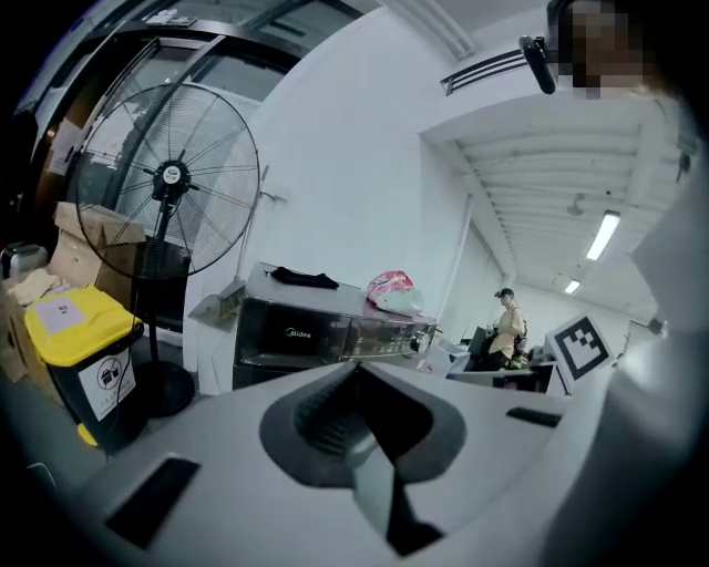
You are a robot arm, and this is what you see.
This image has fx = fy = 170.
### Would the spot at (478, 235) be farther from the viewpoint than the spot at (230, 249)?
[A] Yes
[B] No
[A] Yes

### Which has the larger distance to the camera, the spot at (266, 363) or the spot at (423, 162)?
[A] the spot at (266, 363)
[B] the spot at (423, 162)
[B] the spot at (423, 162)

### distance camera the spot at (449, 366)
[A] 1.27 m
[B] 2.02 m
[A] 1.27 m

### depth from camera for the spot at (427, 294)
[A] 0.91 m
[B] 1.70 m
[B] 1.70 m

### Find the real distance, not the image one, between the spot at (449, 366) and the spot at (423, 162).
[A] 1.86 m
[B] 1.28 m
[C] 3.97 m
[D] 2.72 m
[A] 1.86 m

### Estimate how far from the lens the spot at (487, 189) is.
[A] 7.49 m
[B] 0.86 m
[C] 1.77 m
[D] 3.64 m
[C] 1.77 m

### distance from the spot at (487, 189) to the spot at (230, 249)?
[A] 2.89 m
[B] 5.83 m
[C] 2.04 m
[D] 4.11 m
[A] 2.89 m

